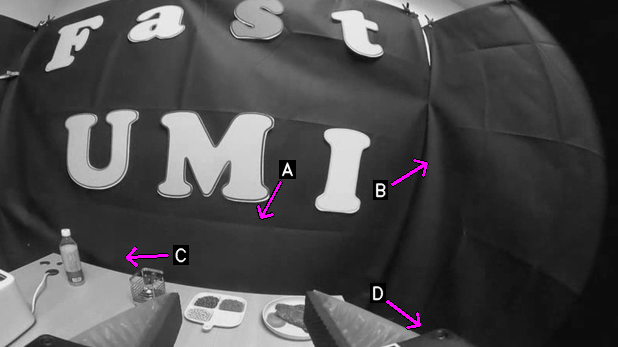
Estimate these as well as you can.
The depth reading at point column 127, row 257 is 66.0 cm.
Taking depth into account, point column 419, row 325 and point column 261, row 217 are 81.1 cm apart.
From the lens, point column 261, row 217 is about 75.2 cm away.
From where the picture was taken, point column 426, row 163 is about 88.8 cm away.
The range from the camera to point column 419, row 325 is 76.1 cm.
